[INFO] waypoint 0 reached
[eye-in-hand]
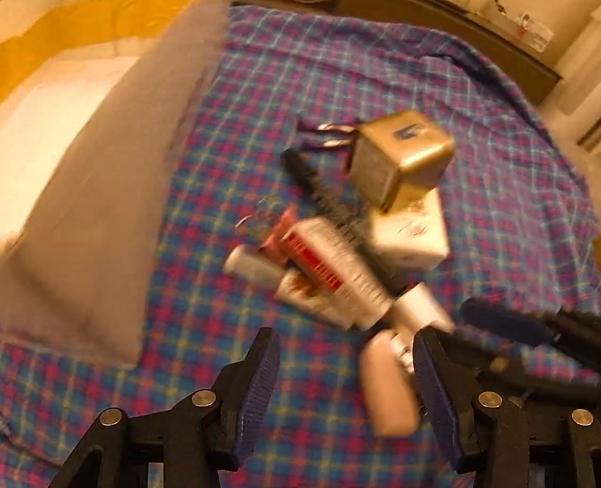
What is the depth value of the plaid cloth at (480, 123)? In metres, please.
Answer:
0.353 meters
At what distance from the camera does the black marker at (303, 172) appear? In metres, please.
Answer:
0.237 meters
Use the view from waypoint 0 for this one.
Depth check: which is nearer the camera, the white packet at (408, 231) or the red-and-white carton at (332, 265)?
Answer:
The red-and-white carton
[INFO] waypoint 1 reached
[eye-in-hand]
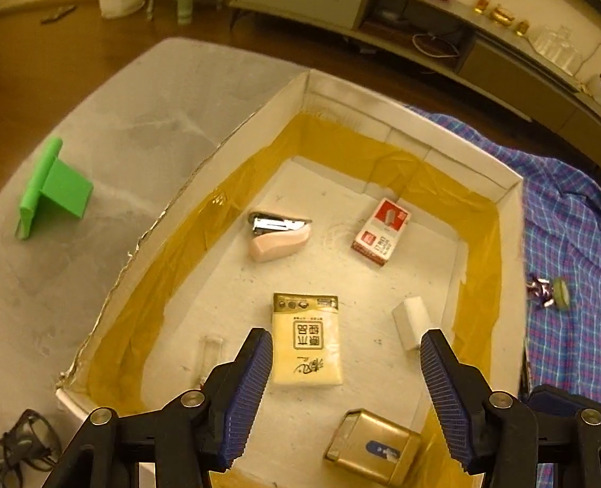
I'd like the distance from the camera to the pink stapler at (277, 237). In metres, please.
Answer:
0.288 meters
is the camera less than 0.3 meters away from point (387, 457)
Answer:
Yes
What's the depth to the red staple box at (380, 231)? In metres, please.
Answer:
0.319 meters
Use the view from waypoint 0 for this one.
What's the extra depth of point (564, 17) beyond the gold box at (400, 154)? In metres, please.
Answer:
0.896 meters
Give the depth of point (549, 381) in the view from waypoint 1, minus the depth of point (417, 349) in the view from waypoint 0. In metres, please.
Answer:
0.169 meters
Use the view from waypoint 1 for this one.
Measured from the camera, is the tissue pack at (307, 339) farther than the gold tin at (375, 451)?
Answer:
Yes
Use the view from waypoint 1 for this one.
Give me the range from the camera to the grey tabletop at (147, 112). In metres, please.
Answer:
0.390 meters
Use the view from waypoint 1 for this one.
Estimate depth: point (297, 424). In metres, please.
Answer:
0.232 meters
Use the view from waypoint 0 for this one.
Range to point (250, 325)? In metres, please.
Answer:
0.179 meters
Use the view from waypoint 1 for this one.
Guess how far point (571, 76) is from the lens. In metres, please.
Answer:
1.021 meters
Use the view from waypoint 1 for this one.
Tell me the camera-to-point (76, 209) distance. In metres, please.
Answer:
0.291 meters
